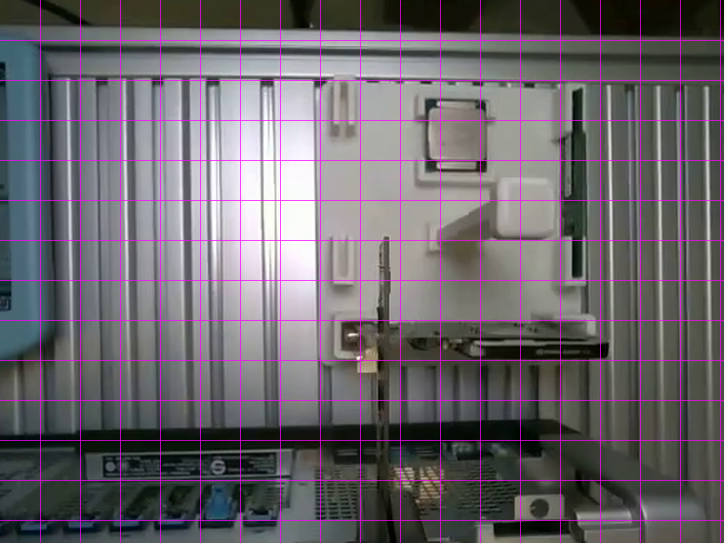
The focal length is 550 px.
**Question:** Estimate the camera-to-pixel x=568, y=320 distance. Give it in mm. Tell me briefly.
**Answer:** Pixel x=568, y=320 sits about 375 mm away.

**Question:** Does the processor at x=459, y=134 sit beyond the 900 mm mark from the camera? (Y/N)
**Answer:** N

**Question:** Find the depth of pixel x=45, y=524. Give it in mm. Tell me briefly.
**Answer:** It's roughly 240 mm from the lens.

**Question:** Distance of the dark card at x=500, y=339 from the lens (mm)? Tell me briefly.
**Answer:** I'd say 335 mm.

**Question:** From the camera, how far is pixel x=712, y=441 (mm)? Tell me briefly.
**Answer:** That's 429 mm.

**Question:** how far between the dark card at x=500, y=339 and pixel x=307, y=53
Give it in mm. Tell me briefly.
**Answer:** Roughly 256 mm.

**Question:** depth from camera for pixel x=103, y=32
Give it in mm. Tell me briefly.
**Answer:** The depth is 403 mm.

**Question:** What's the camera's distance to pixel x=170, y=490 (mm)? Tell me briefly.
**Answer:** Depth: 313 mm.

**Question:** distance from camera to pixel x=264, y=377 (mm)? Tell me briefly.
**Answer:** I'd estimate 396 mm.

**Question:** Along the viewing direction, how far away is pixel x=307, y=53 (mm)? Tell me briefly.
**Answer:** The depth is 421 mm.

